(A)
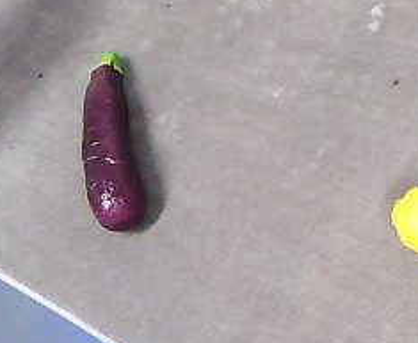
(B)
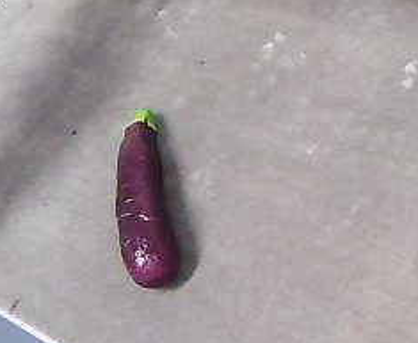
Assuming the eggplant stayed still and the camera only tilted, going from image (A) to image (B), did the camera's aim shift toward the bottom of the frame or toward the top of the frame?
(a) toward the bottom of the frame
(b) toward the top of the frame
b
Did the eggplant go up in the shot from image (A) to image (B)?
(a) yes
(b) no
b
